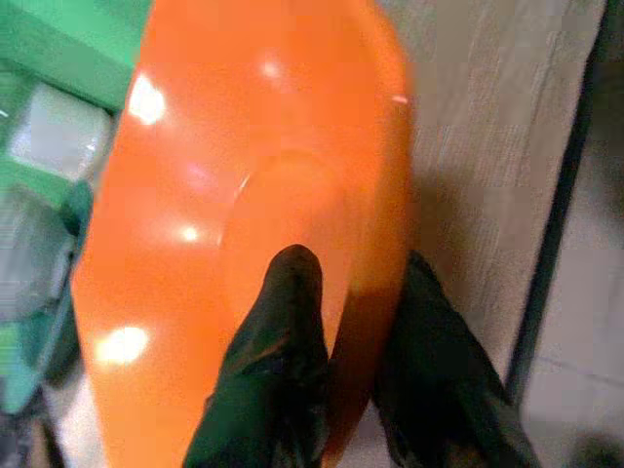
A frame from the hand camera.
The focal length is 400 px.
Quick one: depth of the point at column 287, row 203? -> Maybe 0.162 m.
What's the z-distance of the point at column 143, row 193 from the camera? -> Approximately 0.200 m.
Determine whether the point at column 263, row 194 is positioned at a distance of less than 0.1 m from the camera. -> No
